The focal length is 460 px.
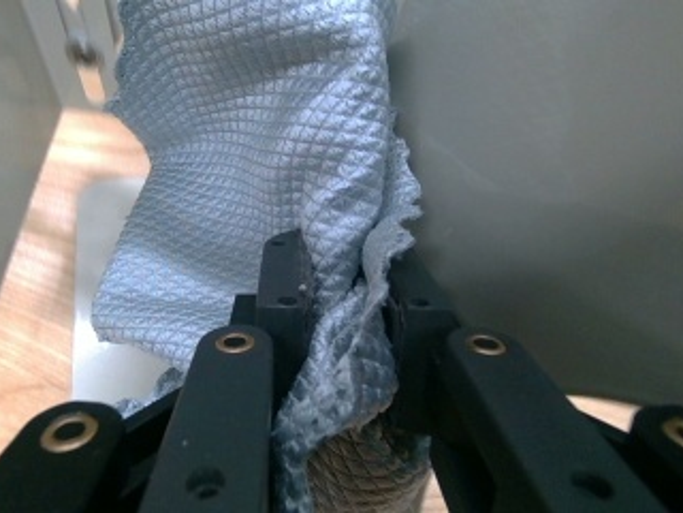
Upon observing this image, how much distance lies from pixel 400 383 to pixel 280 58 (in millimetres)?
73

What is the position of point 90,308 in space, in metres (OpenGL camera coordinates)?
(-0.079, -0.016, -0.138)

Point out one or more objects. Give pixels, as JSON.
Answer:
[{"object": "plain grey metal plate", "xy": [581, 182]}]

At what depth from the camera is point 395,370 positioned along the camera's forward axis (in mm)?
83

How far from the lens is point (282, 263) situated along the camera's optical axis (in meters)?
0.092

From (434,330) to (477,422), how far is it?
0.068 feet

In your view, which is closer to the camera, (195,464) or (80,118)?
(195,464)

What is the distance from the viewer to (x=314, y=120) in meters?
0.097

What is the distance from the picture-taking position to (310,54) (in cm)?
9.9

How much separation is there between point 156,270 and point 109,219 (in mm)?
43

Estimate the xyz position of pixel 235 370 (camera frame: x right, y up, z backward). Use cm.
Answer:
(-1.5, -1.6, -6.5)

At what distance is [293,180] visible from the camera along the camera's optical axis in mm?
101

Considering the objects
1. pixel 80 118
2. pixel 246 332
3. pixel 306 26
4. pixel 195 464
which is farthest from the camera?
pixel 80 118

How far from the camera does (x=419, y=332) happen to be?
0.266 feet

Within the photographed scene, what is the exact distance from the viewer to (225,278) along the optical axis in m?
0.124

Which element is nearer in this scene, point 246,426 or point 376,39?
point 246,426

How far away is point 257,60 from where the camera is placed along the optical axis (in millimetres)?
104

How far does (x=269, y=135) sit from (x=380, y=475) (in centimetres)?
7.5
